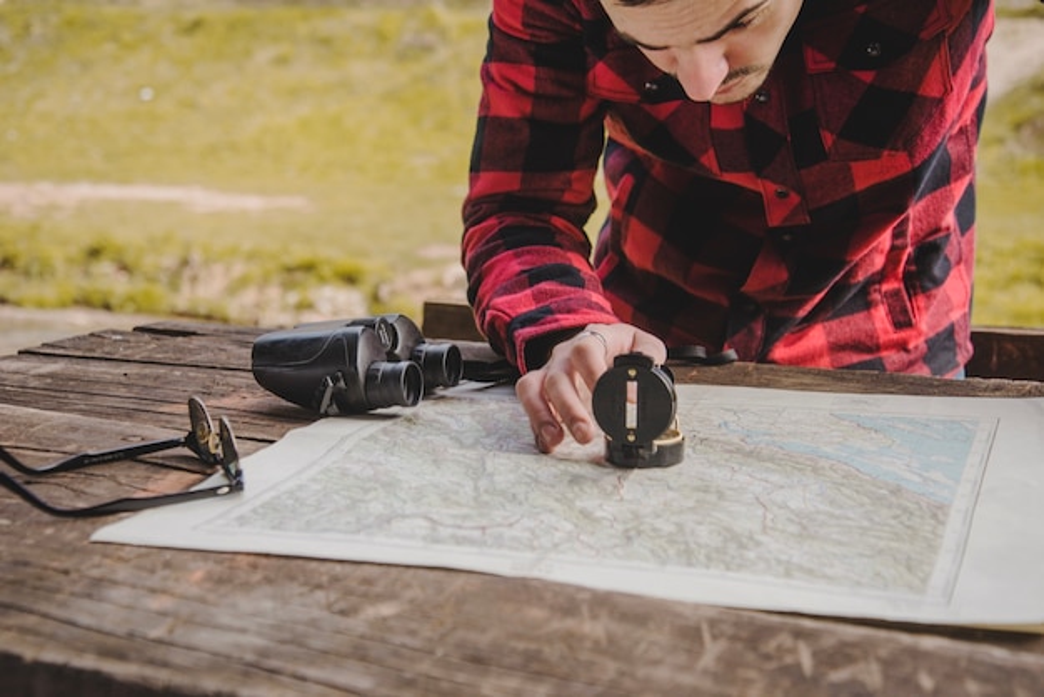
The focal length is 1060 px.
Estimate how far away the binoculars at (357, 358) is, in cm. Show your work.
Opposite edges: (253, 377), (461, 355)
Real size: about 18.1 cm
Size in the image = sqrt((461 - 253)^2 + (377 - 355)^2) = 209 px
Distance from the camera = focal length * real size / size in the image = 1060 * 18.1 / 209 = 91.8 cm
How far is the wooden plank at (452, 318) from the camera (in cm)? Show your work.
Opposite edges: (421, 330), (481, 334)
Real size: about 8.2 cm
Size in the image = sqrt((481 - 421)^2 + (334 - 330)^2) = 60 px
Distance from the camera = focal length * real size / size in the image = 1060 * 8.2 / 60 = 144.9 cm
